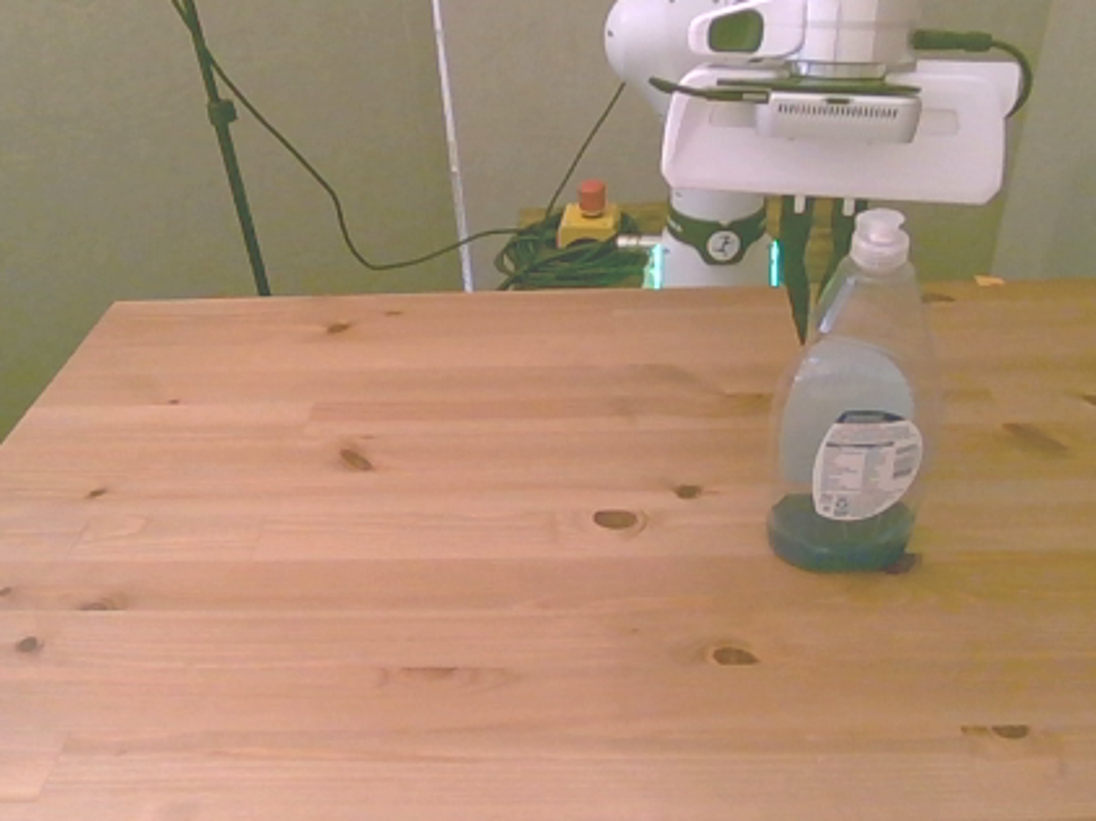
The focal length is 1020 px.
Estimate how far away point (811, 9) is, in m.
0.55
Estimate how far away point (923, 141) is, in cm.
58.7
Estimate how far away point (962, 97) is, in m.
0.57
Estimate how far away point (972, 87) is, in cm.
57.1
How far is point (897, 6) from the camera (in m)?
0.55
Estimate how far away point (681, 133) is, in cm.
61.2
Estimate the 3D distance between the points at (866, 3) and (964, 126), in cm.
9.4
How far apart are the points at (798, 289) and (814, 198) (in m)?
0.06
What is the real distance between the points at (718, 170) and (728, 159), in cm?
0.9
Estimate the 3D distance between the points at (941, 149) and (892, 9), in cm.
8.8
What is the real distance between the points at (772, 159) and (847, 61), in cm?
7.4
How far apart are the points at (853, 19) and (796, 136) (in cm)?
7.6
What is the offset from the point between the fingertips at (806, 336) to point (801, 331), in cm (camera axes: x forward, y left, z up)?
-1.2, 0.6, 0.3
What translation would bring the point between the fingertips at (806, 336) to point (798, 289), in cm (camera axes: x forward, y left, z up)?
-2.1, 1.0, 2.9
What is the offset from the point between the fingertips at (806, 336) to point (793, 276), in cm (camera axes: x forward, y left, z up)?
-2.4, 1.4, 3.7
